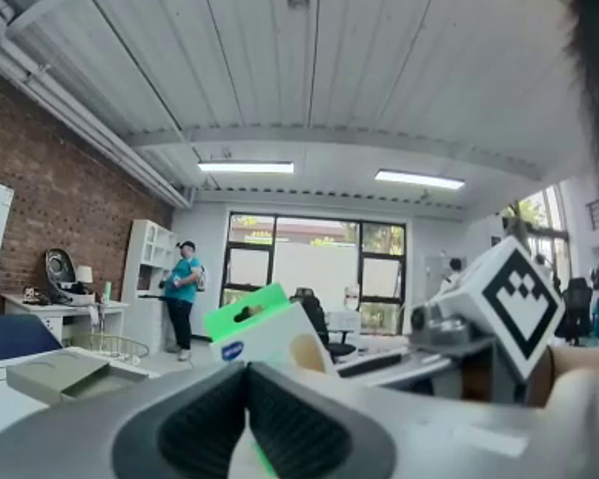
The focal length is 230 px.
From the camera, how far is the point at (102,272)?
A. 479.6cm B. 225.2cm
B

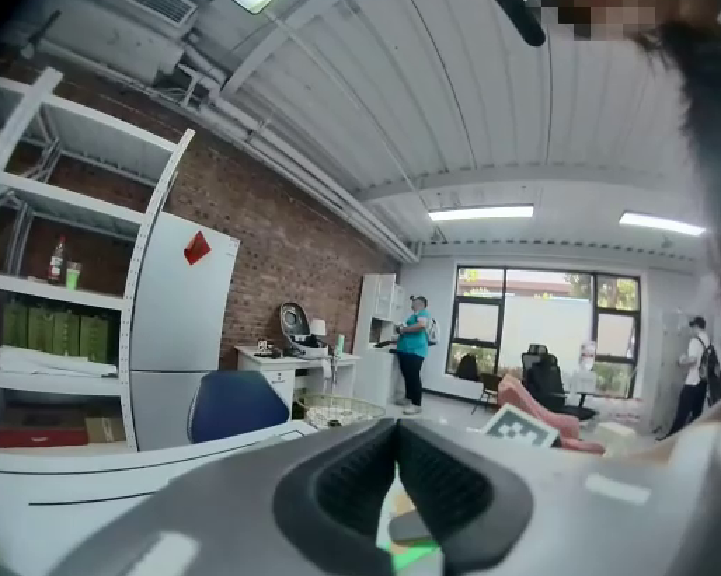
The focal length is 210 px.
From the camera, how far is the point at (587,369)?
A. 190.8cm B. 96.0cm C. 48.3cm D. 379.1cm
A

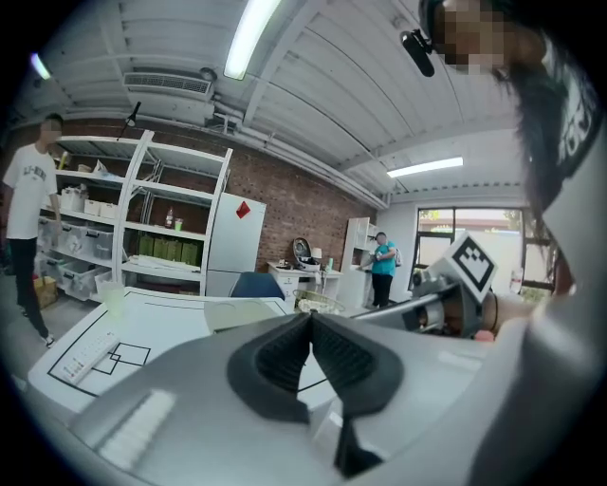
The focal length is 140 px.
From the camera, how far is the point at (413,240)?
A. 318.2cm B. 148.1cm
A

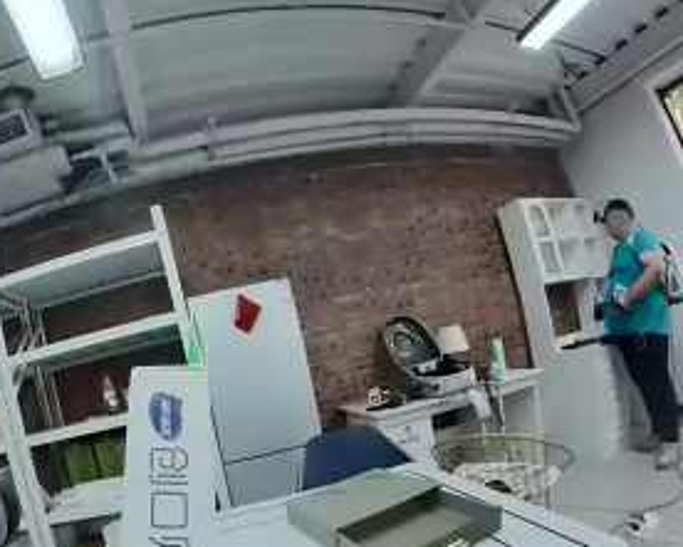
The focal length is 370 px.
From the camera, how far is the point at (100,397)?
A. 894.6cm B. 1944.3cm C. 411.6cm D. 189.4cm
D

